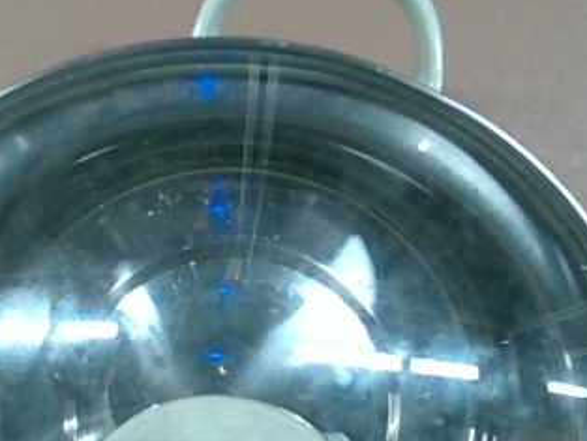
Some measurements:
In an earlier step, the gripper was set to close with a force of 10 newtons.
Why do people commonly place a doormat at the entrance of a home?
It allows people to wipe dirt and moisture from their shoes before they enter.

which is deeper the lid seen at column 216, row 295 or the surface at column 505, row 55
the surface at column 505, row 55

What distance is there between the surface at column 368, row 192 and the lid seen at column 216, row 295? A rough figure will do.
about 5 centimeters

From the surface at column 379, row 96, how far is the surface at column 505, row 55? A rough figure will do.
about 16 centimeters

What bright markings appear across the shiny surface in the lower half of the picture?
White streaks of reflected light

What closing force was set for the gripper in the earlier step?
The closing force was set to 10 newtons.

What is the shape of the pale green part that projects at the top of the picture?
It is a curved loop, resembling an arch.

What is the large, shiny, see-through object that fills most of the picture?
It is a glass lid.

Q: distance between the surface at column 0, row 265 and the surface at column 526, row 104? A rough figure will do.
about 23 centimeters

